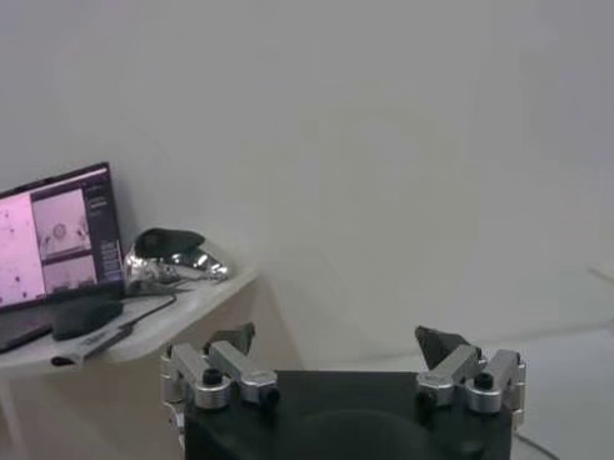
Measured from the camera, the spot at pixel column 118, row 210 is 856 mm away.
Measured from the camera, the spot at pixel column 440, row 166 is 671 mm away.
Measured from the camera, the spot at pixel column 577, row 343 is 591 mm away.
Measured from the camera, the spot at pixel column 78, row 334 is 530 mm away.
Measured from the camera, the spot at pixel column 111, row 66 is 832 mm away.
Measured from the camera, the spot at pixel column 63, row 405 is 918 mm away.
The actual distance between the spot at pixel column 63, row 405 and the spot at pixel column 118, row 210 is close to 460 mm.
The depth at the spot at pixel column 100, row 131 is 851 mm.
